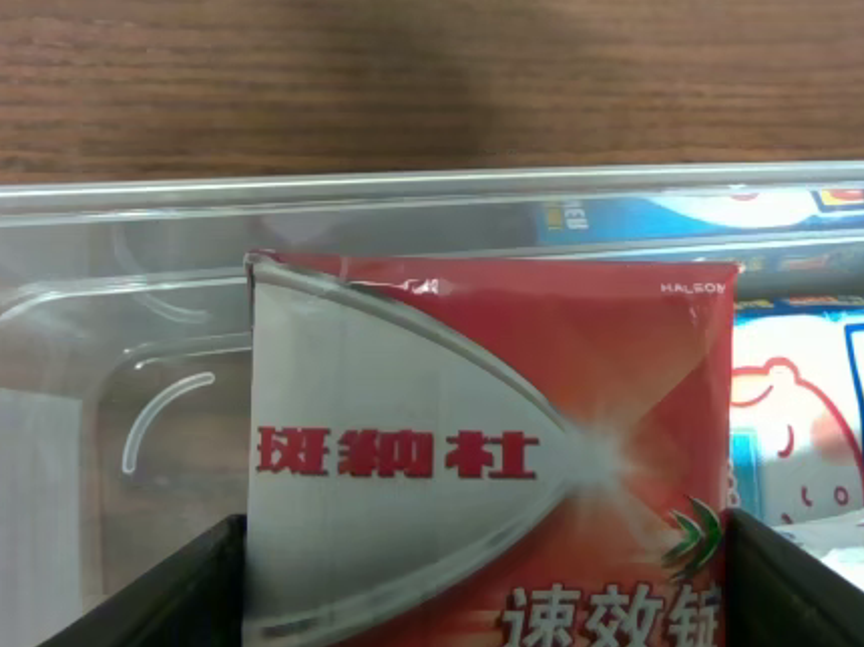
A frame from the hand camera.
**Question:** how far left-right is the container at (69, 495) relative to the hand
1: right 0.10 m
2: left 0.10 m
**Answer:** 2: left 0.10 m

**Question:** What's the planar correction from the current tool axis to the red packet at (489, 453)?
1: right 0.00 m; down 0.02 m
2: right 0.00 m; up 0.02 m
**Answer:** 2: right 0.00 m; up 0.02 m

